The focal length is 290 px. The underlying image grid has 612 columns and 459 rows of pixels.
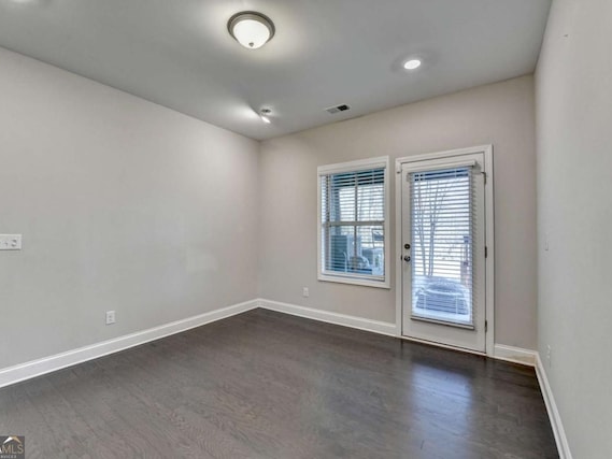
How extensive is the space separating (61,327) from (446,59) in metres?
4.23

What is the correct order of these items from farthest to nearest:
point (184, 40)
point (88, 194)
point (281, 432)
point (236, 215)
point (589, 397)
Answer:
1. point (236, 215)
2. point (88, 194)
3. point (184, 40)
4. point (281, 432)
5. point (589, 397)

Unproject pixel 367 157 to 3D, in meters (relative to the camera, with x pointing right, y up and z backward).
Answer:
(0.78, 0.93, -3.72)

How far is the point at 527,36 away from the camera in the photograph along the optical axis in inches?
89.1

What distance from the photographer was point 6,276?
7.63 ft

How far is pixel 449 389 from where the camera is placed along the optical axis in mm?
2323

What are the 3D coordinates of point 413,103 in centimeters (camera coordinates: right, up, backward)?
(125, 146, -338)

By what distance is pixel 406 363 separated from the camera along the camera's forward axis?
2764mm

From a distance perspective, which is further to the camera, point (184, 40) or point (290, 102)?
point (290, 102)

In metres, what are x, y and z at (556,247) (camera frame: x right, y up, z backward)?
(1.63, -0.12, -1.92)

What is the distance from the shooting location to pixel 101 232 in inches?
114

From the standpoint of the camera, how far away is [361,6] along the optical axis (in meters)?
1.96

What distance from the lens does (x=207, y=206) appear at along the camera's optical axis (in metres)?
3.95

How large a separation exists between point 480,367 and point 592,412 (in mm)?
1648

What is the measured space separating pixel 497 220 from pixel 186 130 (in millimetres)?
3716

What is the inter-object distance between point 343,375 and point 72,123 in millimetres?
3430

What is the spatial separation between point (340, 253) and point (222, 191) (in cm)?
191

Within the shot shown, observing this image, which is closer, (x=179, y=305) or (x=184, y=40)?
(x=184, y=40)

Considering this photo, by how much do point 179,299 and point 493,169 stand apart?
12.5ft

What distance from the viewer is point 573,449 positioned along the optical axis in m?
1.44

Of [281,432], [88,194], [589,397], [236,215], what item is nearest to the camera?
[589,397]

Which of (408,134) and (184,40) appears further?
(408,134)

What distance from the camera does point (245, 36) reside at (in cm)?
210
